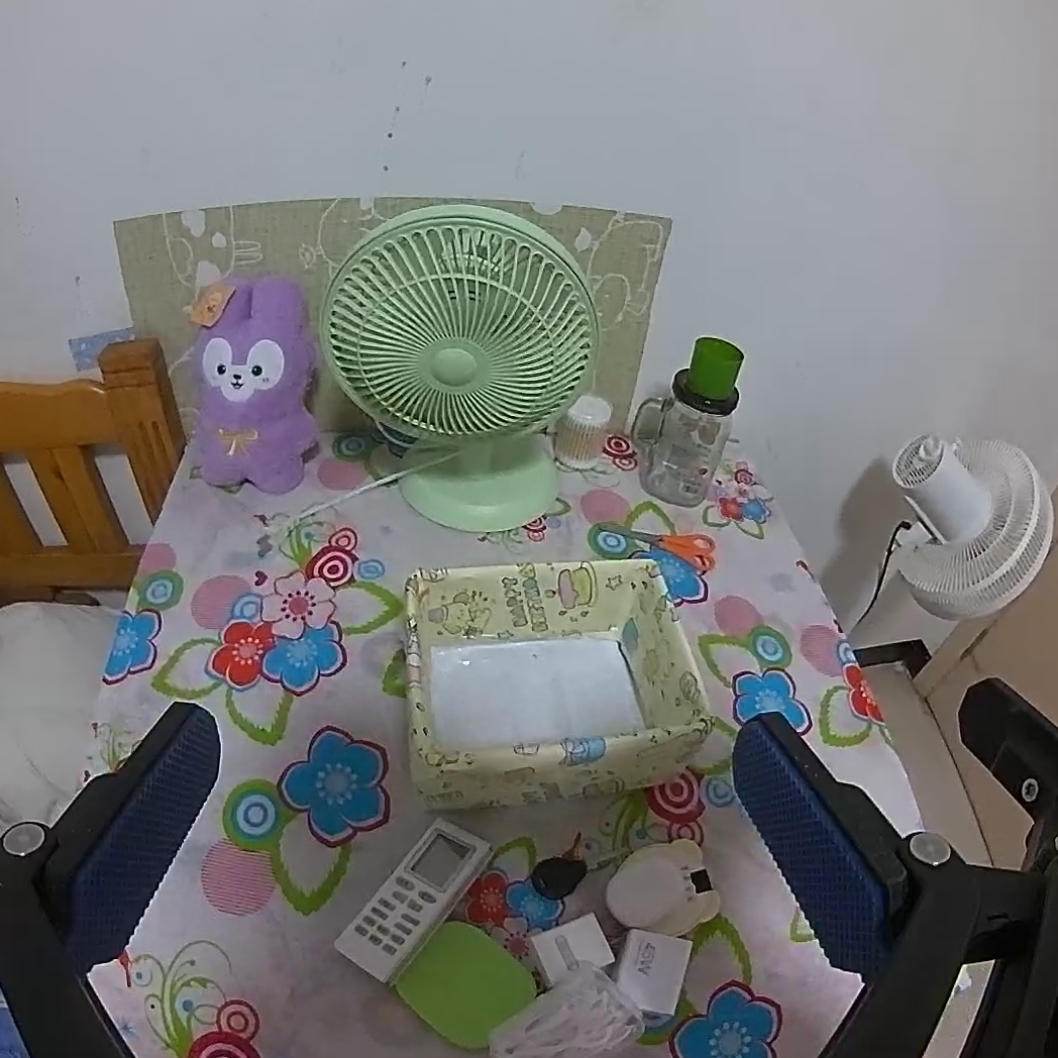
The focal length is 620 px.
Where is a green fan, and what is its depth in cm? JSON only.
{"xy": [456, 323], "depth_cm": 42.6}
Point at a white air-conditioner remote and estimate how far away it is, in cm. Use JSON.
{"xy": [434, 874], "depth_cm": 36.6}
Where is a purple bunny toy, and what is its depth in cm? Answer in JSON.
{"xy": [254, 354], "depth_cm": 58.2}
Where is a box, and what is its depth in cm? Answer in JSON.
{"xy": [557, 619], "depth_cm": 50.3}
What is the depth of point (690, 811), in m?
0.425
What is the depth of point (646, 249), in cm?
61.3
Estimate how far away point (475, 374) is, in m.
0.456
